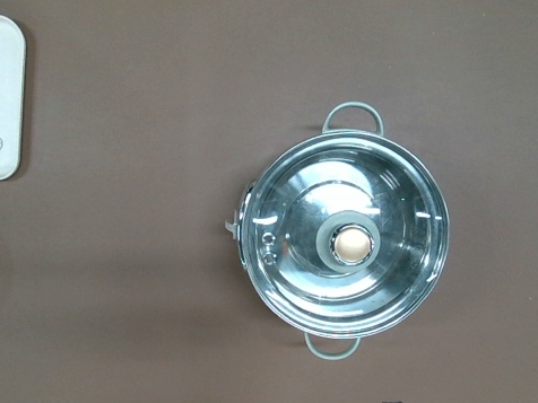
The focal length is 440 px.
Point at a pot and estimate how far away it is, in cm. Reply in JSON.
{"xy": [346, 245], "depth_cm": 45.6}
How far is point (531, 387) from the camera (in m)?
0.672
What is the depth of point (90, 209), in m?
0.627
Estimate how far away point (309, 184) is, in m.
0.578
